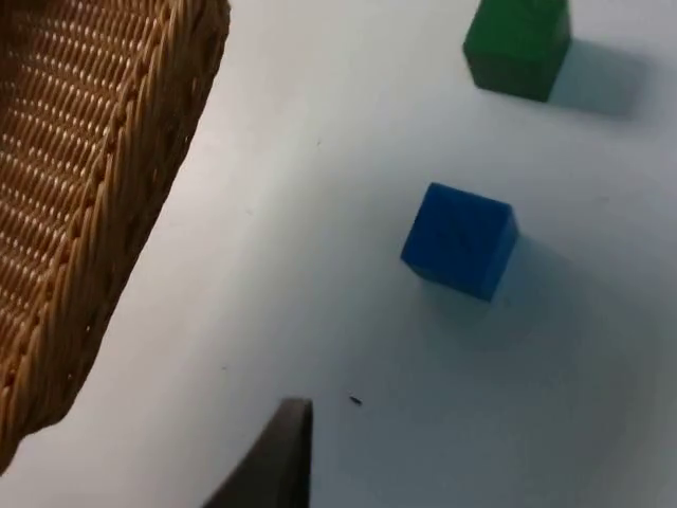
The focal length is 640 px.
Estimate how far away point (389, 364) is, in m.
0.408
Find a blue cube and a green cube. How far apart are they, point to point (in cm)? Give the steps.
Blue cube: pixel (461, 240), depth ≈ 36.1 cm
Green cube: pixel (515, 48), depth ≈ 38.5 cm
Difference across the image ≈ 12.1 cm
Depth difference = 38.5 - 36.1 = 2.4 cm
Straight-line distance = √(difference across the image² + depth difference²) = √(12.1² + 2.4²) = 12.3 cm
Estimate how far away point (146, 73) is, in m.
0.263
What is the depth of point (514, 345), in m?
0.384
